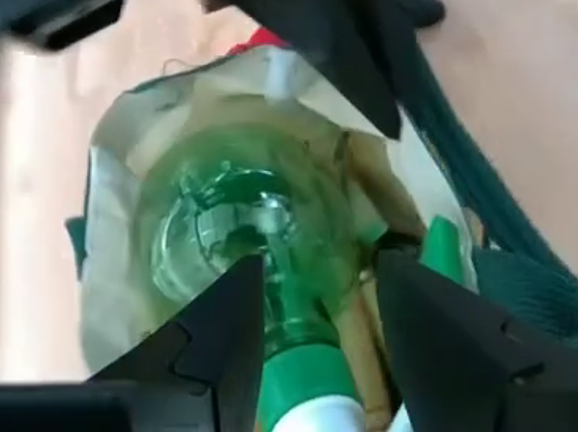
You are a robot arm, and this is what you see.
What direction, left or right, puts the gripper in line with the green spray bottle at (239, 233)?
left
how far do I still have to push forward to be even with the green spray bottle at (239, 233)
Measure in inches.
2.5 in
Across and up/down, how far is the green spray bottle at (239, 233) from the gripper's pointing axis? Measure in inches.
left 0.8 in and down 0.9 in
